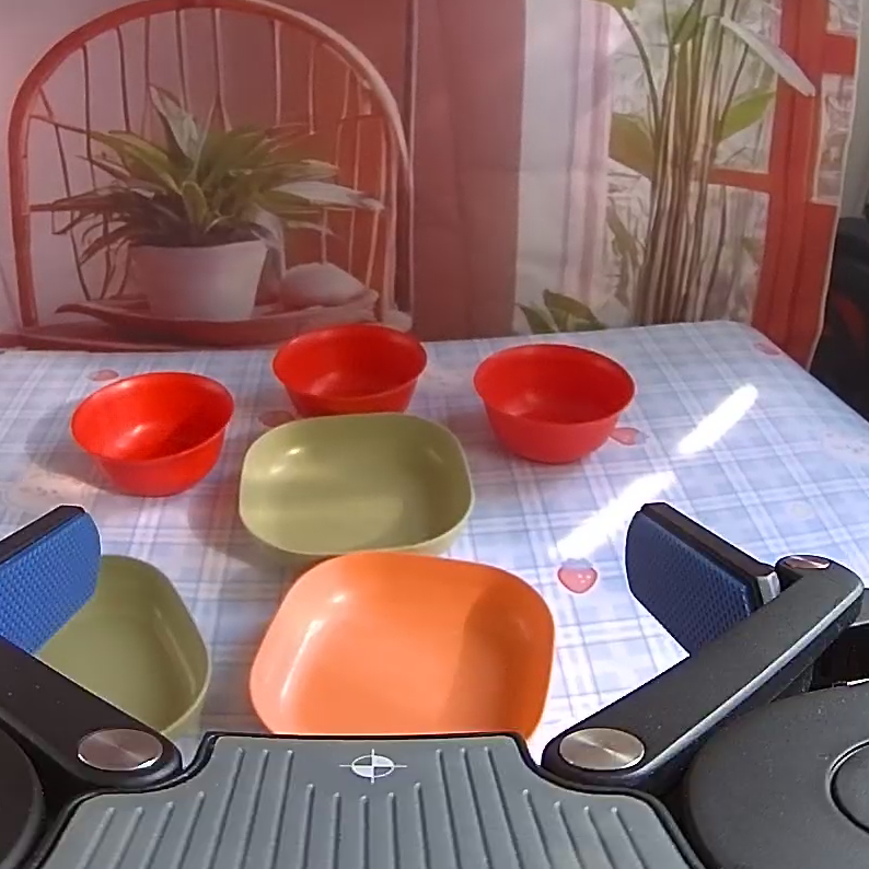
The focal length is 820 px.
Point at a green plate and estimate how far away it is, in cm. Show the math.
Position in the image: (360, 479)
Endpoints: (240, 491), (469, 479)
Size in pixels = sqrt((469 - 240)^2 + (491 - 479)^2) = 229 px
Actual size: about 15.7 cm
Depth = focal length * actual size / size in pixels = 820 * 15.7 / 229 = 56.2 cm
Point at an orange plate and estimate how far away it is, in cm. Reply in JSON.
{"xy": [379, 642], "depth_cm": 44.4}
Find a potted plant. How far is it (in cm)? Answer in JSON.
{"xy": [196, 203], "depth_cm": 83.9}
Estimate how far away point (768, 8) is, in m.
0.76
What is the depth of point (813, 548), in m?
0.49
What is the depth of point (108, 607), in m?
0.46
